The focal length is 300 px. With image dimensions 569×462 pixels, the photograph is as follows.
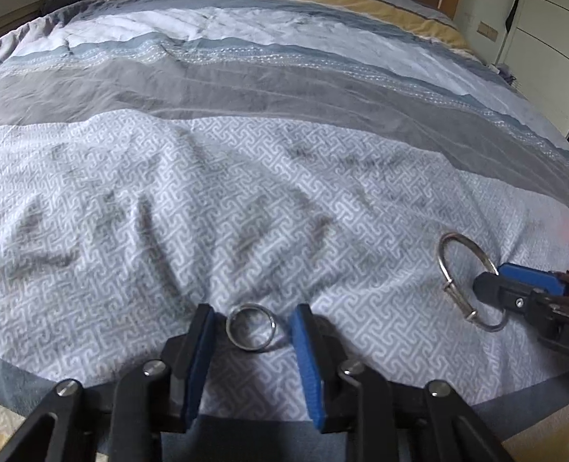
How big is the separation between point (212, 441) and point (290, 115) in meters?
0.204

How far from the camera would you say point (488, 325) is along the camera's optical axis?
12.6 centimetres

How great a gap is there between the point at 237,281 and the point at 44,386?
0.092 m

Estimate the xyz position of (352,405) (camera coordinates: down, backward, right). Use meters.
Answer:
(0.045, -0.066, 0.019)

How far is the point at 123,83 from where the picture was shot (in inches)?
8.82

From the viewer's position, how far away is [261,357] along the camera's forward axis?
0.100 metres

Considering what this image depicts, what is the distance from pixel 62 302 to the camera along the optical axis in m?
0.094

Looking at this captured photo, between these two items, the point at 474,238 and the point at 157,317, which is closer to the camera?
the point at 157,317

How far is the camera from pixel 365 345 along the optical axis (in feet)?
0.358

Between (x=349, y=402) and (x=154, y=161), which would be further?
(x=154, y=161)

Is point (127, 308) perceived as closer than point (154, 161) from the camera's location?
Yes

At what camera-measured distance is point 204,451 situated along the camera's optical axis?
0.075 metres

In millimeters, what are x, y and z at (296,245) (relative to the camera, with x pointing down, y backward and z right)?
(6, -134, 6)

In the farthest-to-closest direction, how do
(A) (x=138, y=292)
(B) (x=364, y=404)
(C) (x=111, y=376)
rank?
(A) (x=138, y=292) → (C) (x=111, y=376) → (B) (x=364, y=404)

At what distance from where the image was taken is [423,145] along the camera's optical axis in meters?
0.209

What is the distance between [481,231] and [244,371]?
6.91 inches

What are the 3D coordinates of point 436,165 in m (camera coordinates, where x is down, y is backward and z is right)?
(-0.049, -0.197, 0.115)

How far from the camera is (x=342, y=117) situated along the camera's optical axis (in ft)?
0.717

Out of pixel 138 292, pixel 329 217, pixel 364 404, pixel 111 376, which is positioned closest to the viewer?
pixel 364 404

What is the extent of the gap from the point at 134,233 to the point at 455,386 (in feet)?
0.528

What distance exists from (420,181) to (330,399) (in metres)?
0.160

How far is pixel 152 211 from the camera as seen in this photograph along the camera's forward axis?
0.427 ft

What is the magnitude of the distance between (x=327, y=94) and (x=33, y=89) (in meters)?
0.326
